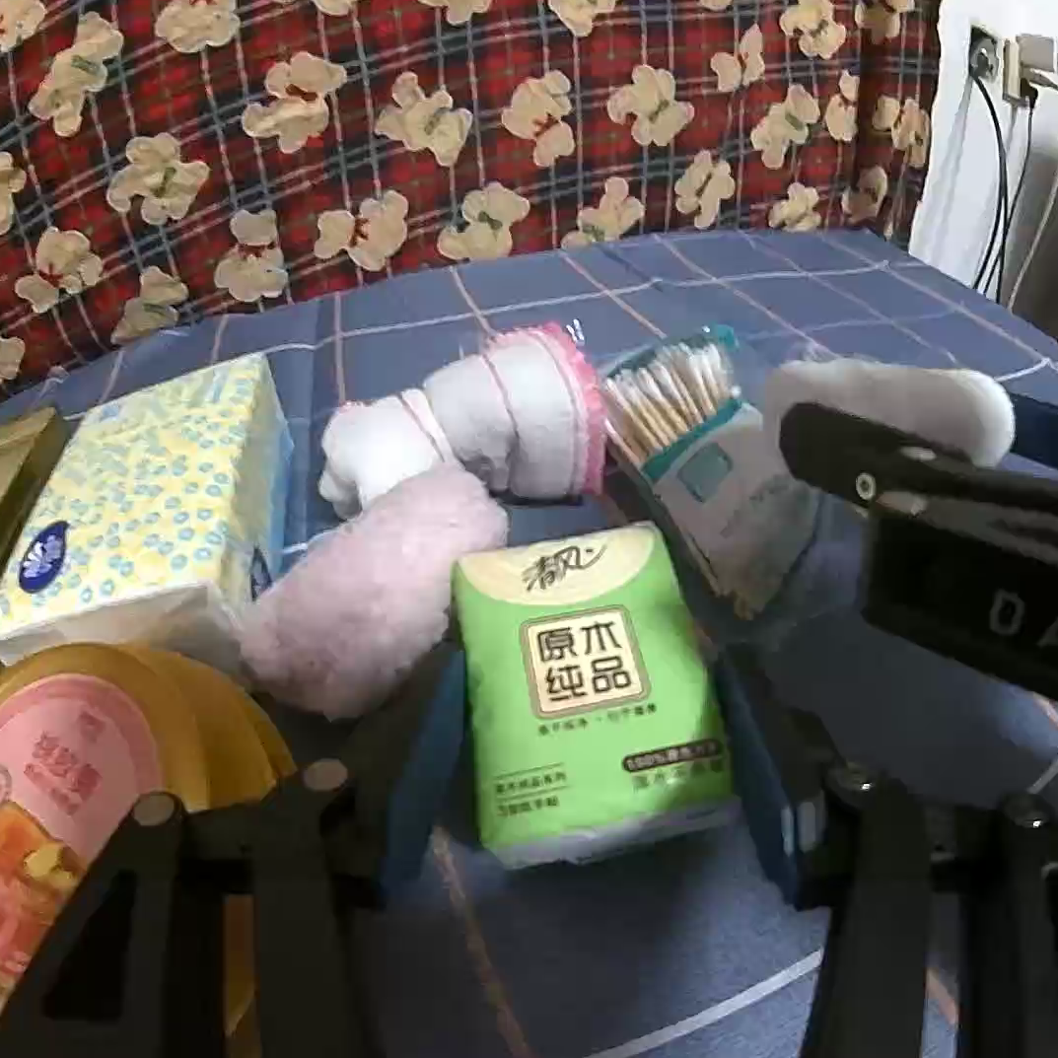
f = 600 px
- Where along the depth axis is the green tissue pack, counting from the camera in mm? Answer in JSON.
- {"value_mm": 102}
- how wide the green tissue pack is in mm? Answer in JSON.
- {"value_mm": 46}
